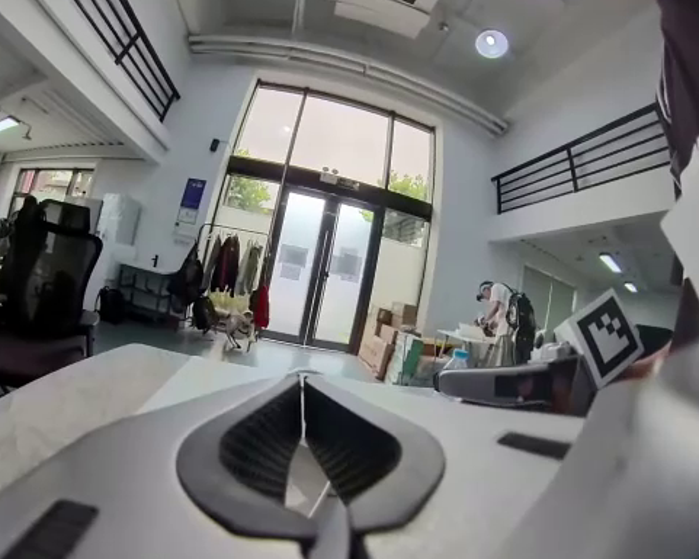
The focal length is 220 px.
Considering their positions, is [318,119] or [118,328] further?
[318,119]

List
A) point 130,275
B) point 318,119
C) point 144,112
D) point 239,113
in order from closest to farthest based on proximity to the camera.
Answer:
point 144,112 < point 130,275 < point 239,113 < point 318,119

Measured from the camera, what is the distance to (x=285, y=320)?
326.2 centimetres

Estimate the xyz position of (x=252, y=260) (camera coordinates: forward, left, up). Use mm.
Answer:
(2539, 1205, 235)

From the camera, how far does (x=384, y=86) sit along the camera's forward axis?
3423 millimetres

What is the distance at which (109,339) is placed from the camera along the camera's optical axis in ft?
4.597

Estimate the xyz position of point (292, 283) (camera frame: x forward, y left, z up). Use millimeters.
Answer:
(3290, 866, -71)

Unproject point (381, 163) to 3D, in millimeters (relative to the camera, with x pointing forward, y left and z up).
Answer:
(3747, -637, 2094)

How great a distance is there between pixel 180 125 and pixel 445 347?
17.134 ft

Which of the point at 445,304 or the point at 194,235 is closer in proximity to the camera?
the point at 194,235

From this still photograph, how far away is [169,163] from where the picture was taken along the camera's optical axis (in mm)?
2323

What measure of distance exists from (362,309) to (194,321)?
2582 millimetres

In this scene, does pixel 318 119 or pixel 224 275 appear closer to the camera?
pixel 224 275

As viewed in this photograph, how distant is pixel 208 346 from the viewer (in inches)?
89.50

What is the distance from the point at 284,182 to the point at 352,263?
171.5 centimetres

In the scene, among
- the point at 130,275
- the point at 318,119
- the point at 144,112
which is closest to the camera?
the point at 144,112

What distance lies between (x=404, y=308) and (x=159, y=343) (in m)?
3.102

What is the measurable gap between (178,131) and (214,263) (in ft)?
7.665

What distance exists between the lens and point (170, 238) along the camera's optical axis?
2390mm

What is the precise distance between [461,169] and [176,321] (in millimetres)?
5585

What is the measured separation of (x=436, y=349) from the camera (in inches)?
113.64

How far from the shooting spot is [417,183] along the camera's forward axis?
401.5 cm

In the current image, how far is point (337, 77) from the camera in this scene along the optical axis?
10.479 ft
